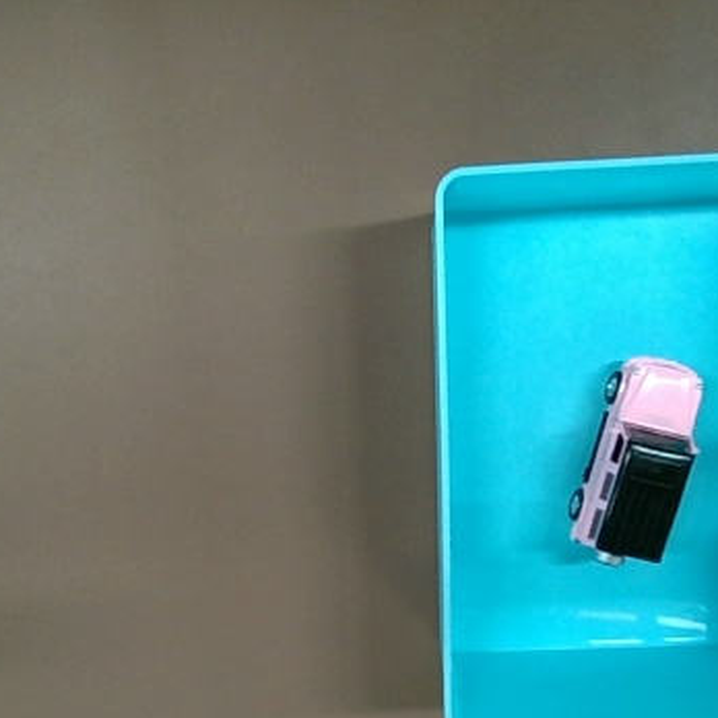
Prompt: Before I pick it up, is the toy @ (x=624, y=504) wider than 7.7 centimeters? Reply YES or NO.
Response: NO

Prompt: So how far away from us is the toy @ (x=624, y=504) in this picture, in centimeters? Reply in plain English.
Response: In camera coordinates, the toy @ (x=624, y=504) has a depth of 48.1 centimeters.

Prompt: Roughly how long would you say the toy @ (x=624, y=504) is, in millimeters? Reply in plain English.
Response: Measured end to end, the toy @ (x=624, y=504) is approximately 131 millimeters.

